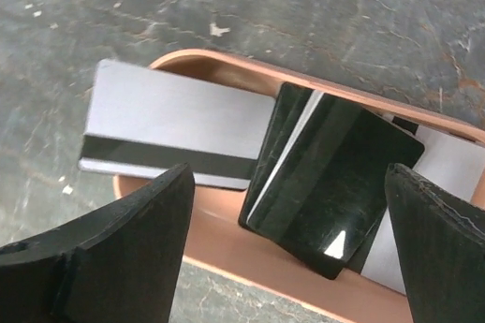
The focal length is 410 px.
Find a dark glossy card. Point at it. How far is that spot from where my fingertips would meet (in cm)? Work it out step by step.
Where the fingertips would meet: pixel (288, 172), depth ≈ 15.0 cm
Dark glossy card: pixel (318, 205), depth ≈ 20.7 cm
Ahead = object depth − fingertip depth = 20.7 − 15.0 = 5.7 cm
Right of the fingertips ≈ 1.5 cm
Down from the fingertips ≈ 2.3 cm
Distance = √(ahead² + right² + down²) = √(5.7² + 1.5² + 2.3²) = 6.3 cm
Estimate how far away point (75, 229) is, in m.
0.085
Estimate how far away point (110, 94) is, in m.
0.181
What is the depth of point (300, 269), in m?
0.212
